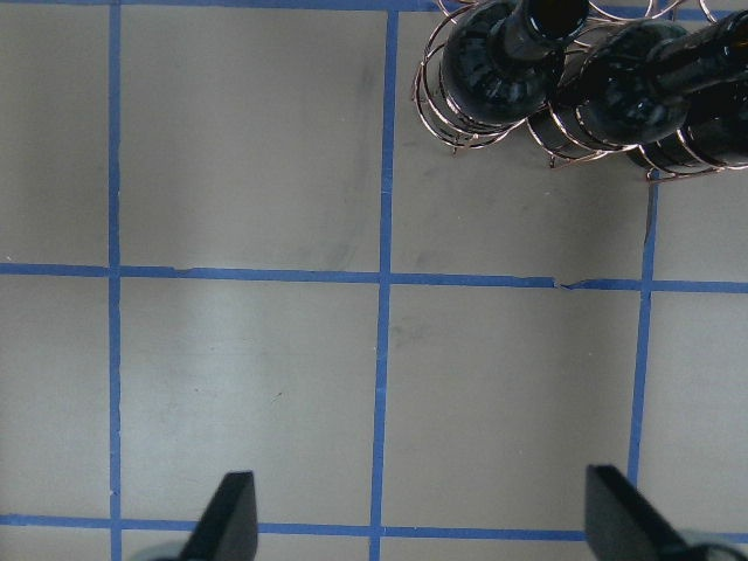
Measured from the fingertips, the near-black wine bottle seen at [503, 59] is 0.22 m away.
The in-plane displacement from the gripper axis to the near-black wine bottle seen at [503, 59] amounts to 0.05 m to the right and 0.16 m up.
